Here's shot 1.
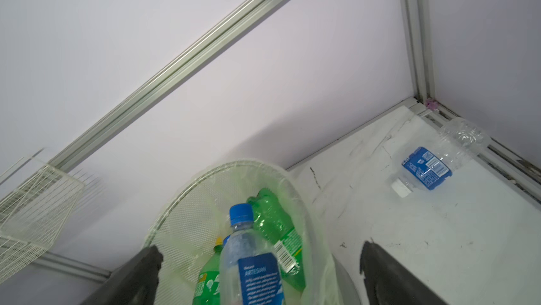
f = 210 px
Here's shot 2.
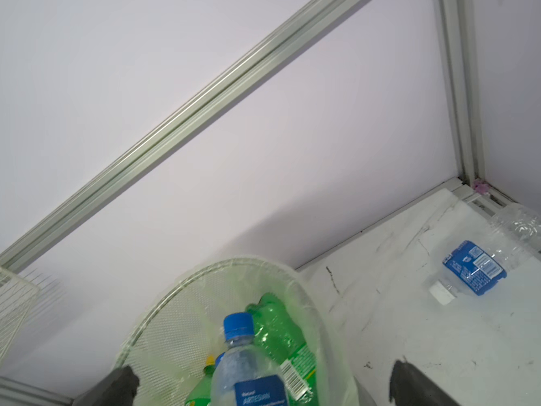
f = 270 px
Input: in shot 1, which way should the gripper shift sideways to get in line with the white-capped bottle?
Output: right
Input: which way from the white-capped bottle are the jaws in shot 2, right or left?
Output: left
